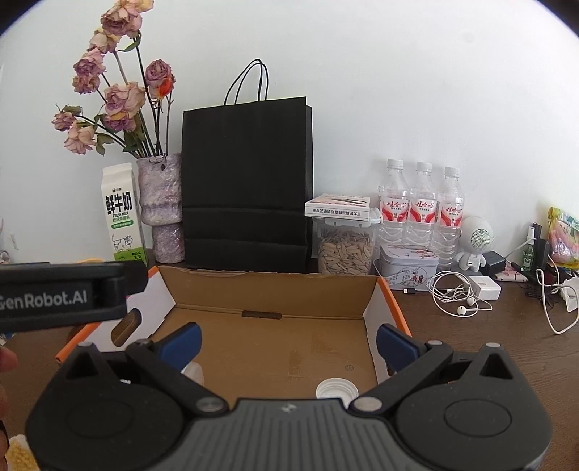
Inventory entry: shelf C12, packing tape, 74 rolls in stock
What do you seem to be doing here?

Possibly reaching into an open box

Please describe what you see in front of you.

Your black gripper is in front of an open cardboard box on a dark wooden table, with a black paper bag, a vase of dried-looking flowers, a clear container and three bottles with red labels behind it.

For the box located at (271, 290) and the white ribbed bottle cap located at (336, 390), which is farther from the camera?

the box

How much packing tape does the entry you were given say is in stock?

74 rolls

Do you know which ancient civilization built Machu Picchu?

The Inca built Machu Picchu.

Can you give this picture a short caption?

Gripper over an open box on a table

